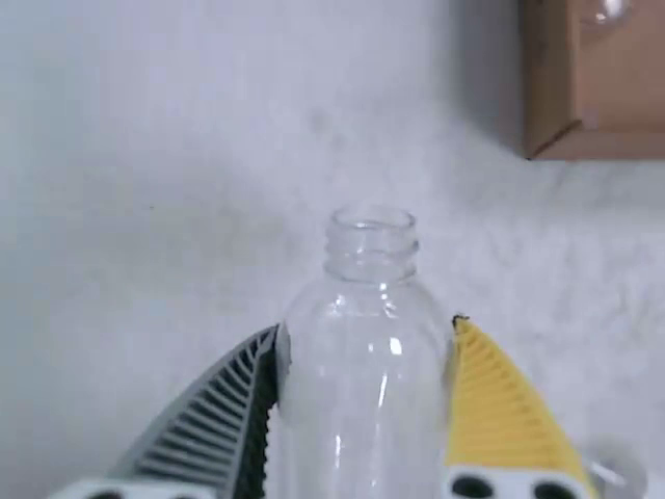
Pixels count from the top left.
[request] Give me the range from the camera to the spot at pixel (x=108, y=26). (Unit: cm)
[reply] about 19.7 centimetres
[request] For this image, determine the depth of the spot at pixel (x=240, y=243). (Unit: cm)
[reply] about 20.4 centimetres
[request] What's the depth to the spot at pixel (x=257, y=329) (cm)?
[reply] about 20.7 centimetres
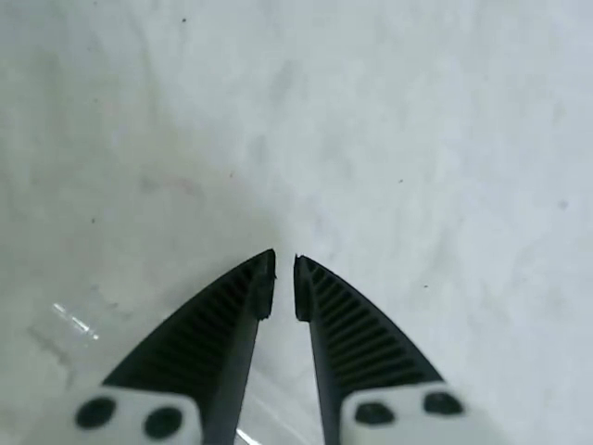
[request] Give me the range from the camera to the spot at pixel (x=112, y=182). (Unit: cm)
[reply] about 13.5 centimetres
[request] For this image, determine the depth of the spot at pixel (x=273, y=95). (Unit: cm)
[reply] about 13.7 centimetres
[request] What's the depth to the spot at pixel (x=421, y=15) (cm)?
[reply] about 13.6 centimetres
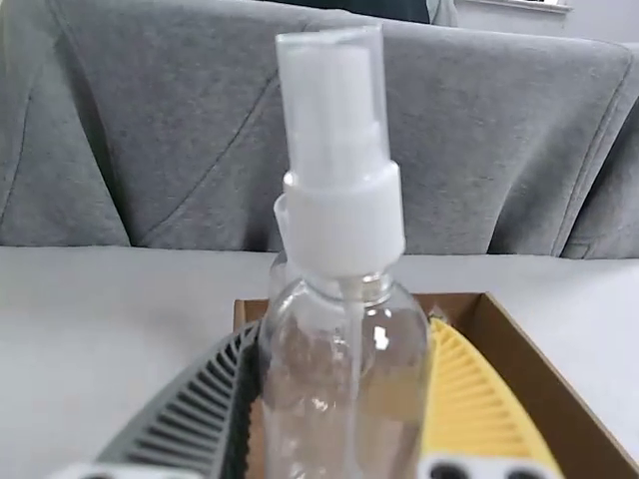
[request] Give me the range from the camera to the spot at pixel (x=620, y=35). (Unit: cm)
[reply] about 223.1 centimetres
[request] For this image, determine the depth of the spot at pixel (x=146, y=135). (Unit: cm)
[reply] about 35.8 centimetres
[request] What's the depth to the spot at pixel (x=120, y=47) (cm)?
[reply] about 31.5 centimetres
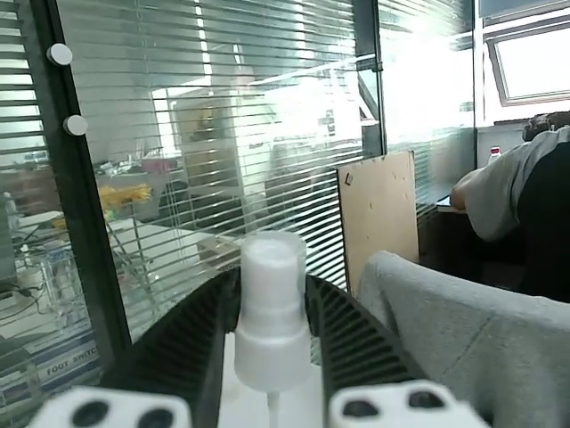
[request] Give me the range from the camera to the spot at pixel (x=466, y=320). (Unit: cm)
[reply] about 44.0 centimetres
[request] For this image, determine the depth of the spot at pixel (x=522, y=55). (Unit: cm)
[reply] about 167.0 centimetres
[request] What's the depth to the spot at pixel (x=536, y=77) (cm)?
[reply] about 167.1 centimetres
